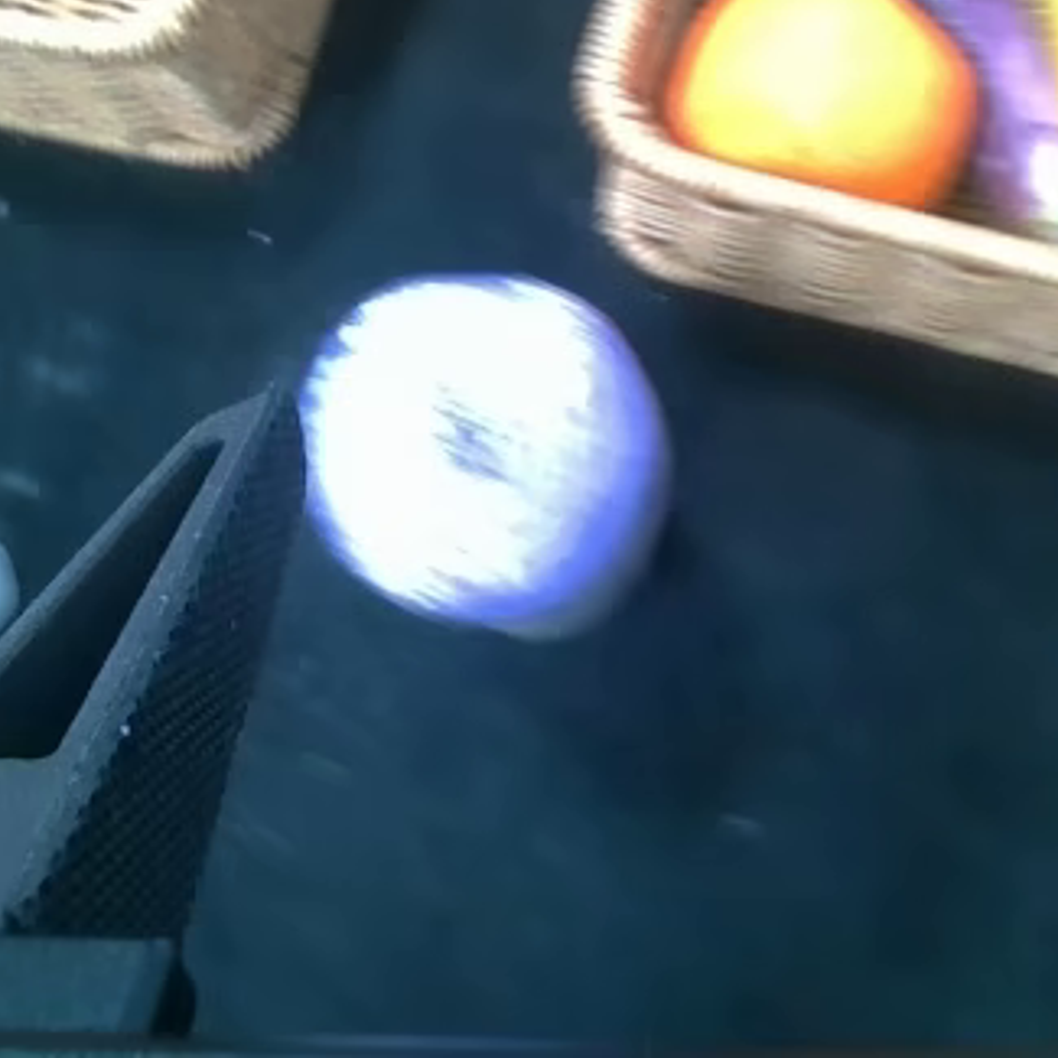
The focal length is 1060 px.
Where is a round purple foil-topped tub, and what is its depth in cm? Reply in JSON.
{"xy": [486, 437], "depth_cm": 19.0}
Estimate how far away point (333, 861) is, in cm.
28.8
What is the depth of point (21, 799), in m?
0.072
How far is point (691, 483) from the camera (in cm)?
30.1
